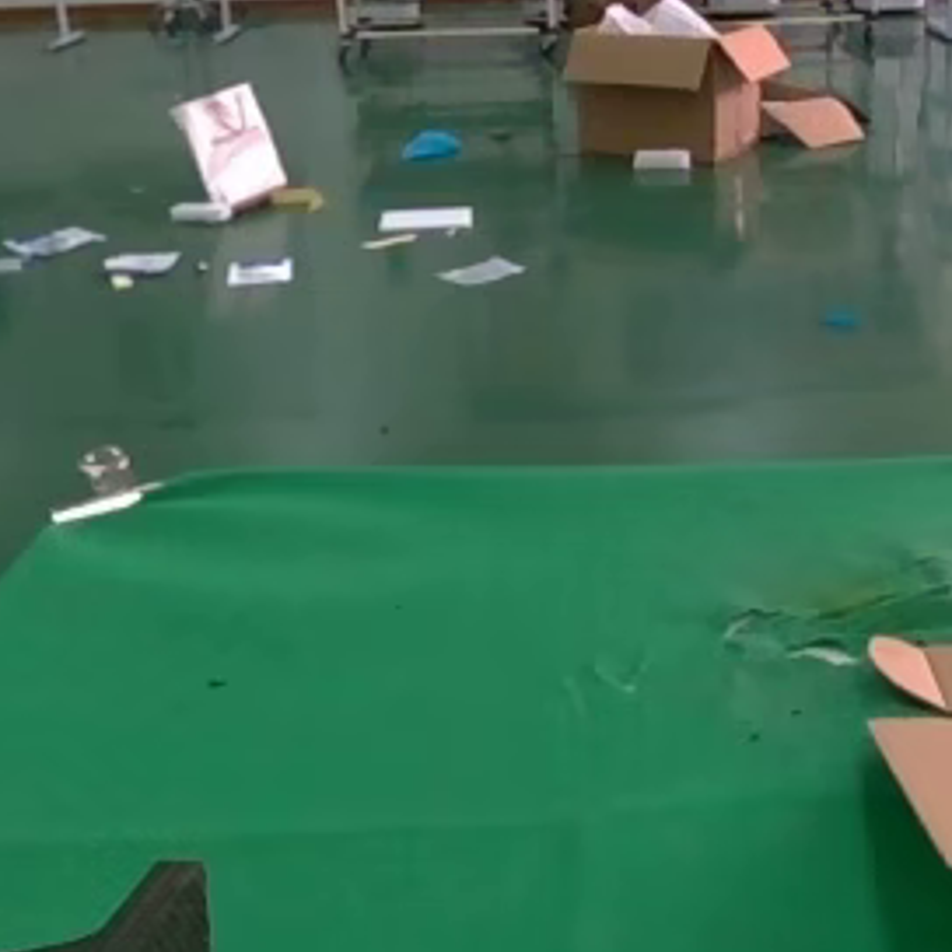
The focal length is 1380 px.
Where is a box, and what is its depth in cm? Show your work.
Position in the image: (645, 89)
Edge pixels: (575, 96), (757, 96)
Size in the image = 757 − 575 = 182 px
Actual size ≈ 57.4 cm
Distance = focal length × actual size ÷ size in the image = 1380 × 57.4 ÷ 182 = 435.2 cm
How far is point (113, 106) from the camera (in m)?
5.078
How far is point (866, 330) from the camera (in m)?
3.017
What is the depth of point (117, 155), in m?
4.498
